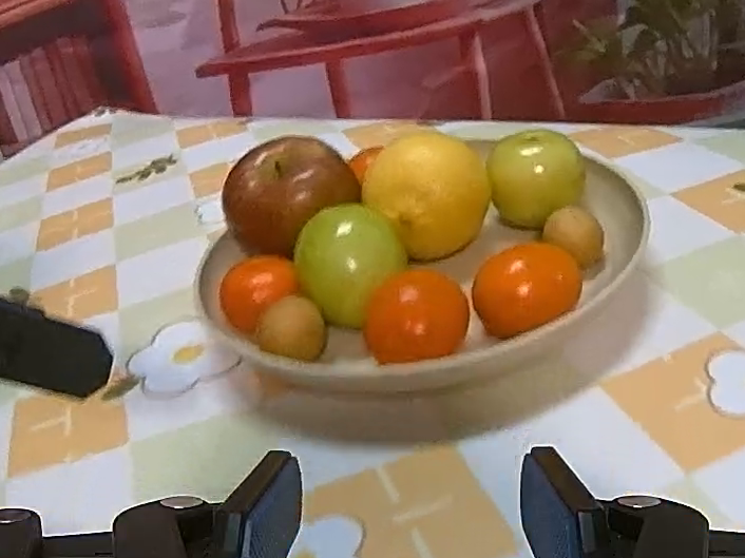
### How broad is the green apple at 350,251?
3.9 cm

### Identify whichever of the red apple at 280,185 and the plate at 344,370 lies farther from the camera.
Looks like the red apple.

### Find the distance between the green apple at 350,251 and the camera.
It's 30.2 cm away.

